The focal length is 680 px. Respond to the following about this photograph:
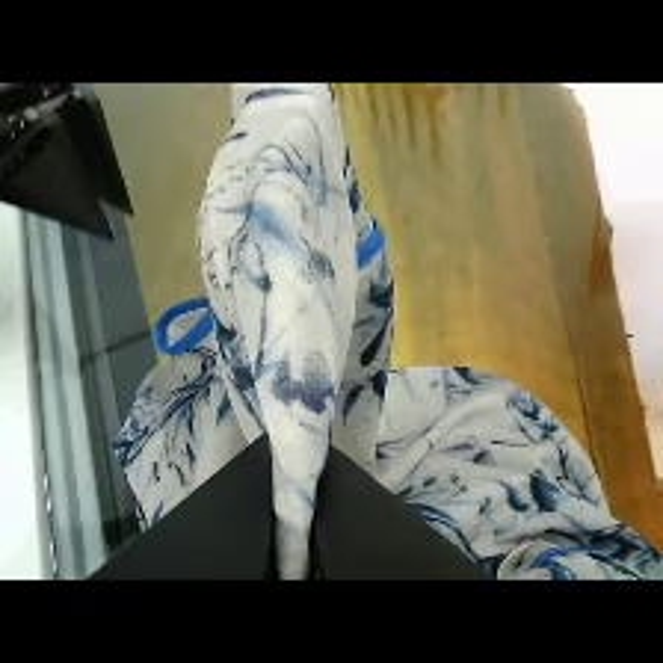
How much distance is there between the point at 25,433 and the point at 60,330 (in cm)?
11.5

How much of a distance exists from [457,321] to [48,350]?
363mm

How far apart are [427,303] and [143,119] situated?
0.465 m

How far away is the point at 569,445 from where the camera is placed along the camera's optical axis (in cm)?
41.9

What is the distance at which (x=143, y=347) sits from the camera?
595 millimetres

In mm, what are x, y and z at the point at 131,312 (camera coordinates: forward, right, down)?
(625, -144, -51)

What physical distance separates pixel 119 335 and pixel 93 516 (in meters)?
0.176

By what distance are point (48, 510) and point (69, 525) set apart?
2.4 centimetres

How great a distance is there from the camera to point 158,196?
71.0 cm

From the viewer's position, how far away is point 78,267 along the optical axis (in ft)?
2.250

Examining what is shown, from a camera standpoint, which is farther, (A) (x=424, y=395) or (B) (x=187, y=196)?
(B) (x=187, y=196)

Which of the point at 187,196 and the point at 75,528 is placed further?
the point at 187,196

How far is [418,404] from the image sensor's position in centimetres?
46.0

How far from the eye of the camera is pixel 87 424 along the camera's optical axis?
1.830ft

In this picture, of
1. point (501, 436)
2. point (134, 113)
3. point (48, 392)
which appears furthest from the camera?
point (134, 113)

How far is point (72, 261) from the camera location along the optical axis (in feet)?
2.275

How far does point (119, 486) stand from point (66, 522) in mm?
45

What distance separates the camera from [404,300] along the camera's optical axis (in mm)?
544

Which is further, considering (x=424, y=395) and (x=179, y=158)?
(x=179, y=158)

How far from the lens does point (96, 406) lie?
0.567 metres

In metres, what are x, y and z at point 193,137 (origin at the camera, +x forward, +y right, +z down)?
(0.758, -0.105, -0.257)

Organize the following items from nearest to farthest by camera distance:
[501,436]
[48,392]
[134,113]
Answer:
[501,436] → [48,392] → [134,113]

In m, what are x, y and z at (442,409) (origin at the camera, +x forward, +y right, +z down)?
(0.456, 0.104, 0.028)
